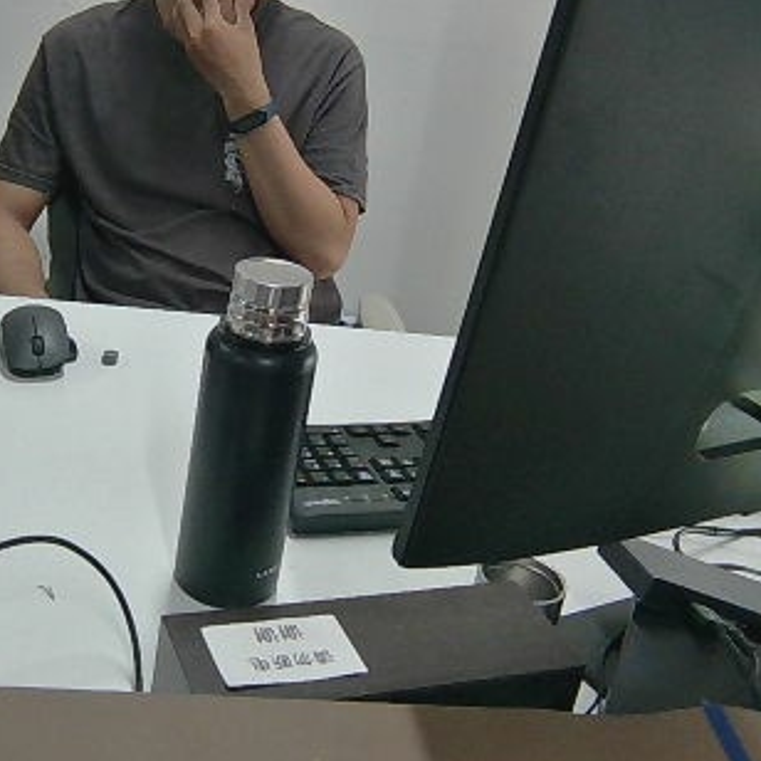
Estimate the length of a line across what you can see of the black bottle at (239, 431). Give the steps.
Physical size ≈ 6.4 cm
Edge pixels: (195, 424), (297, 441)
Size in the image = √((297 - 195)² + (441 - 424)²) = 103 px
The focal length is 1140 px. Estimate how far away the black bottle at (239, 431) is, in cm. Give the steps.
Distance = focal length × physical size / size in the image = 1140 × 6.4 / 103 = 70.8 cm
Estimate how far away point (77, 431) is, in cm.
93.4
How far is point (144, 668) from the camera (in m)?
0.687
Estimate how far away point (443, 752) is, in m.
0.508
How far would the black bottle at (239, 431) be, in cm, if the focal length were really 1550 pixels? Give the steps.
Distance = focal length × physical size / size in the image = 1550 × 6.4 / 103 = 96.3 cm
